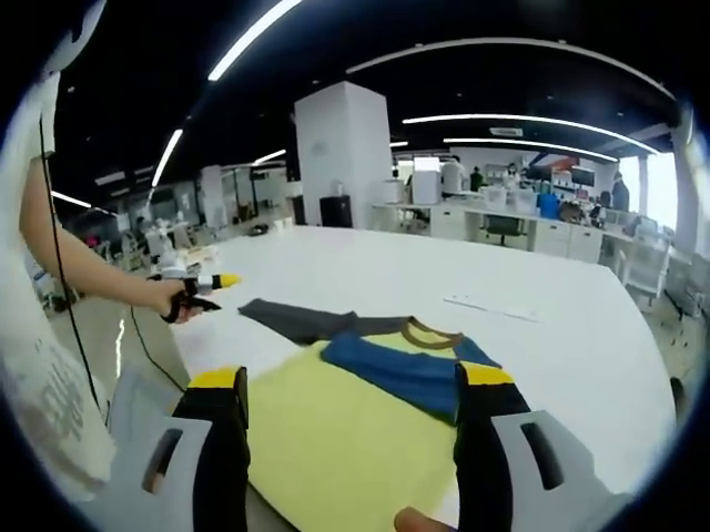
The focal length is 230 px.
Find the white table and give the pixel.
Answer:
(555, 354)

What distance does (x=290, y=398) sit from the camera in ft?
1.092

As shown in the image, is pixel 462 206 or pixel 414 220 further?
pixel 414 220

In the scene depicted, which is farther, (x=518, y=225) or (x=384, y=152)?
(x=384, y=152)

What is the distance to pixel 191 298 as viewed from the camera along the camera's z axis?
41.3cm

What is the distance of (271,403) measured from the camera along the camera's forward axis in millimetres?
320

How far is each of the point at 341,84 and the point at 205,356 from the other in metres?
3.362

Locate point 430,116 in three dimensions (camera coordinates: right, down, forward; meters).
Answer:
(1.810, -3.368, 4.286)

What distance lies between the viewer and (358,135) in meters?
2.835

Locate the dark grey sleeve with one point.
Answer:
(294,318)

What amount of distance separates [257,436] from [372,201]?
10.542ft

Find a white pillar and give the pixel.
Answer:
[342, 154]

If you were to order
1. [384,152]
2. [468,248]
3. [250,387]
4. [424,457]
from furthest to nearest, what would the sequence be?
[384,152] > [468,248] > [250,387] > [424,457]

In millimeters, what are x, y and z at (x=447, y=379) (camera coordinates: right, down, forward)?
(159, 186, 330)

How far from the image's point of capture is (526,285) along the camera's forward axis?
1.950 ft

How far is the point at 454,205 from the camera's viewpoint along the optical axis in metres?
2.353

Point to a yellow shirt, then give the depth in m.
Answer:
(334, 437), 0.263 m

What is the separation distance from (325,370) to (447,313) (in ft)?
1.060

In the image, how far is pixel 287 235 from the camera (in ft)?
4.951

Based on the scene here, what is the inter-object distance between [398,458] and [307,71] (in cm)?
381.0

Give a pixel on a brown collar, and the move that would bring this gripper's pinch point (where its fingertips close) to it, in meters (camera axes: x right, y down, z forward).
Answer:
(427, 329), offset (0.154, 0.080, 0.345)

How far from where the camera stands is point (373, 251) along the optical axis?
103.9 cm
